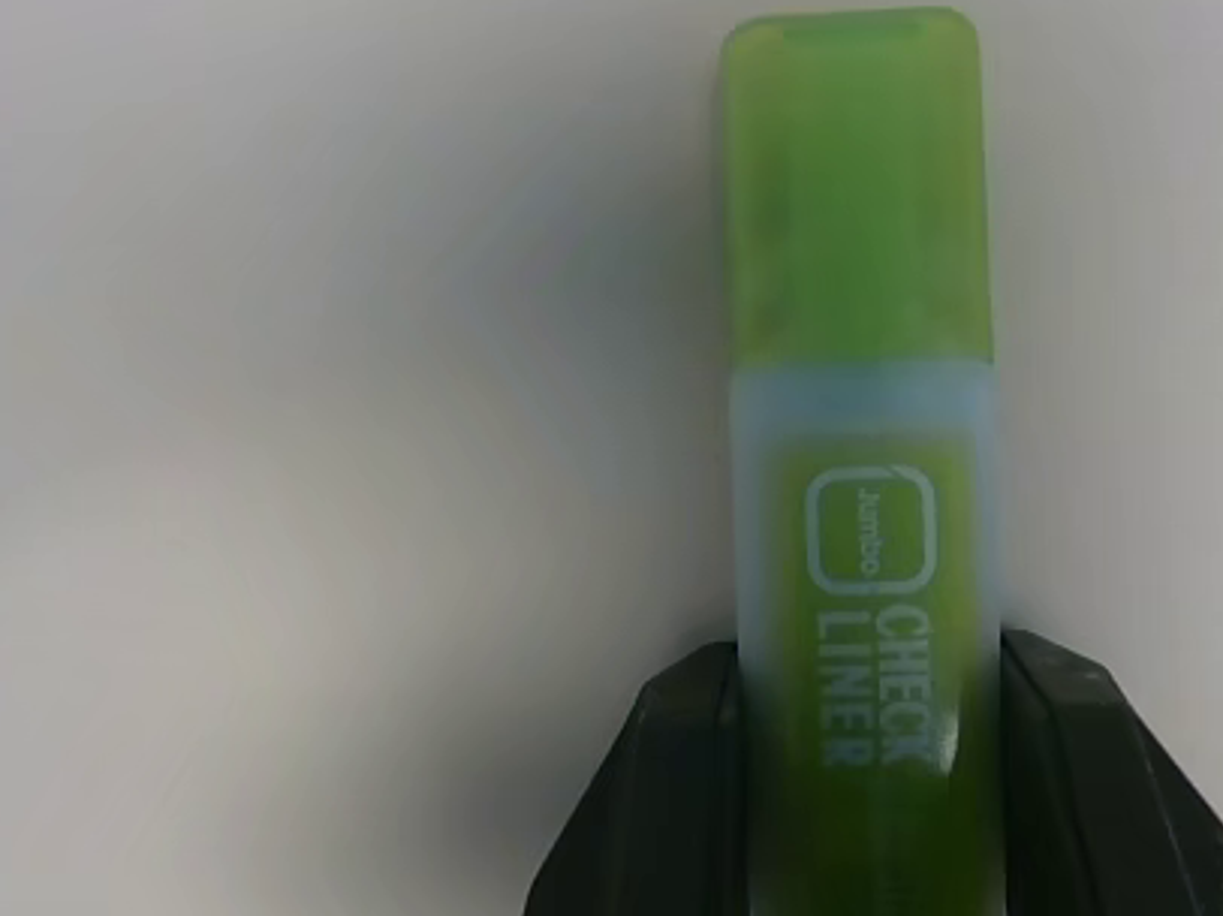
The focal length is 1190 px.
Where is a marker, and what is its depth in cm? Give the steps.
Position in the image: (853, 119)
Endpoints: (739, 588), (992, 580)
Size in the image = sqrt((992 - 739)^2 + (588 - 580)^2) = 253 px
Actual size: about 2.3 cm
Distance from the camera = focal length * actual size / size in the image = 1190 * 2.3 / 253 = 10.8 cm
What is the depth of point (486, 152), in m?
0.124
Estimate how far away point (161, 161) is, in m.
0.125
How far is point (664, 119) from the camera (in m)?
0.124
